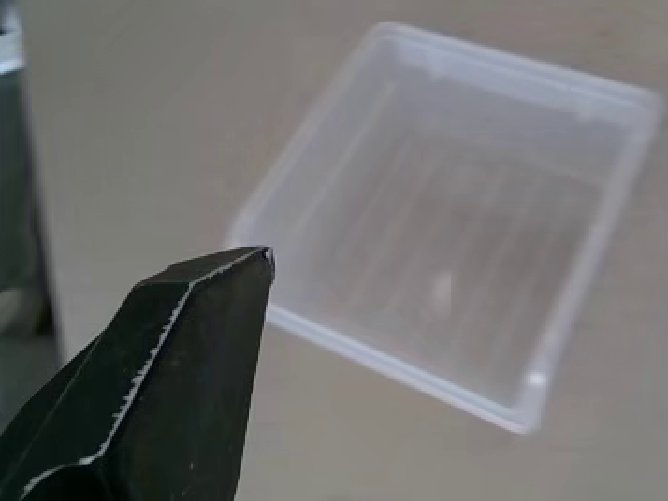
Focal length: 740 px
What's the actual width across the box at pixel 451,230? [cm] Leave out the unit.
12.6
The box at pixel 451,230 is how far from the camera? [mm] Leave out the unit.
264
